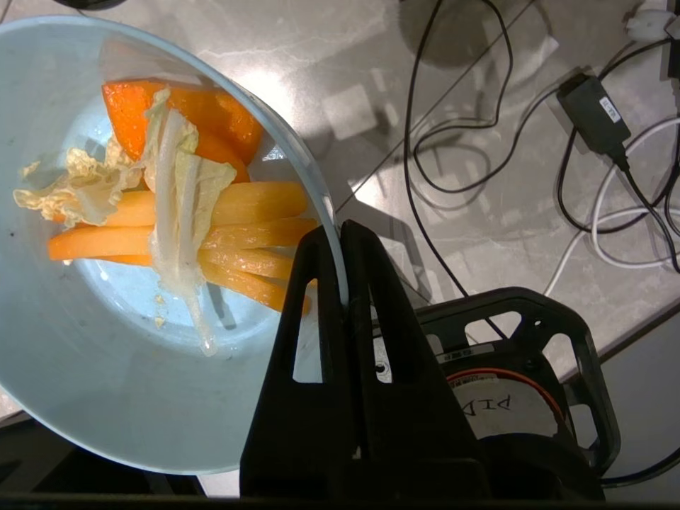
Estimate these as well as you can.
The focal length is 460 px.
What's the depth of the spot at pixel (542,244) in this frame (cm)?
About 78.8 cm from the camera.

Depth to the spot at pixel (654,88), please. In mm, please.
687 mm.

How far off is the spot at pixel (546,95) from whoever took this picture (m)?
It's roughly 0.694 m from the lens.

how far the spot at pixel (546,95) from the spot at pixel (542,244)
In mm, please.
Estimated: 238 mm.

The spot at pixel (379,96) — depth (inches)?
The depth is 27.5 in.

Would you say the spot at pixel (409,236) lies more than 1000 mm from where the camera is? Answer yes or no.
No

